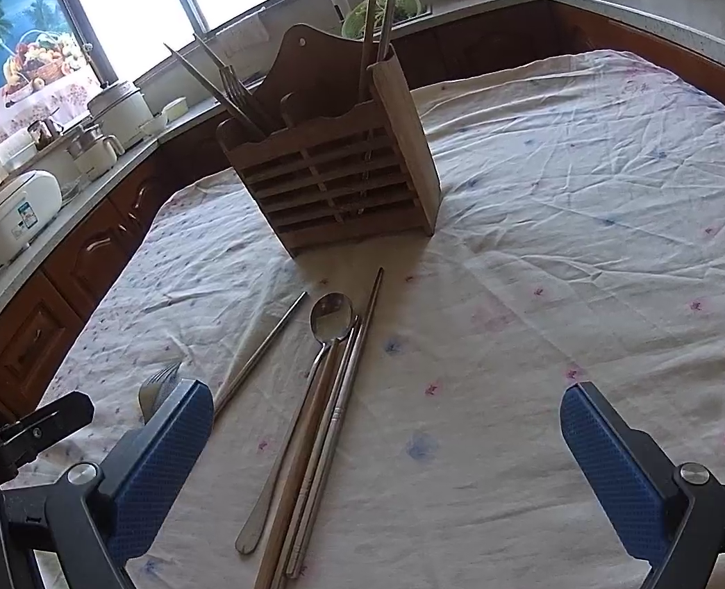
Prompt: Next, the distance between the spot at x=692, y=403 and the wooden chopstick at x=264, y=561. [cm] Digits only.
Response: 21.5

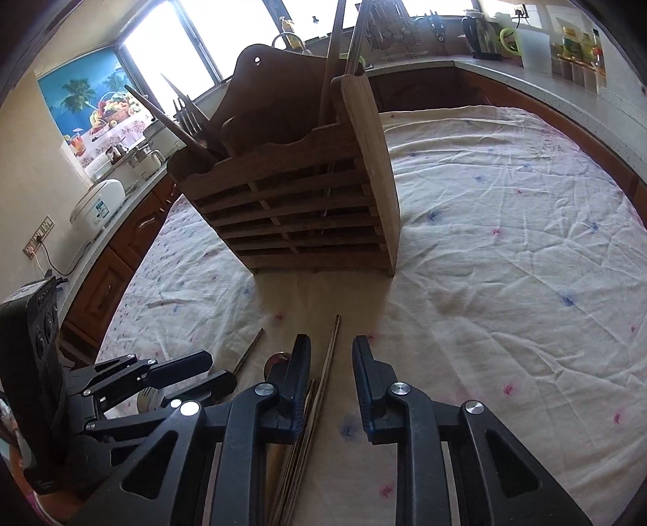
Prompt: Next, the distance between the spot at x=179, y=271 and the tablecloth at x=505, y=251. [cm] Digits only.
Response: 37.0

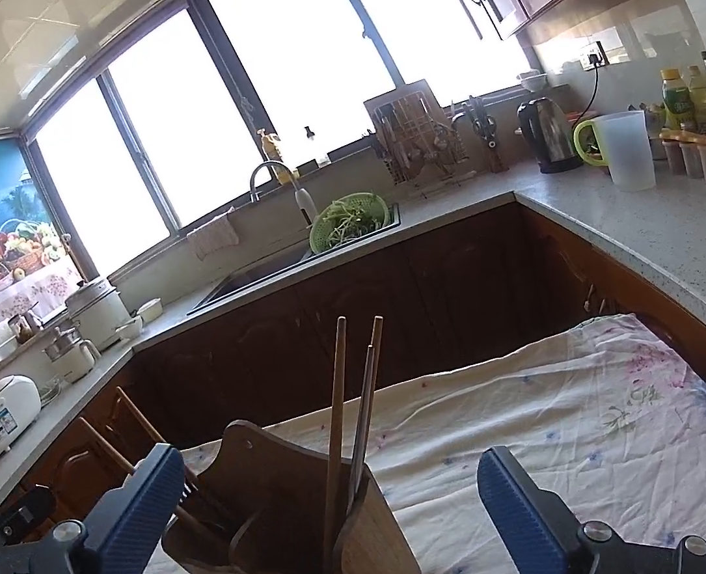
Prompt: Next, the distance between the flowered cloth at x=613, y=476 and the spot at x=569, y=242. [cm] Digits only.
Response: 59.7

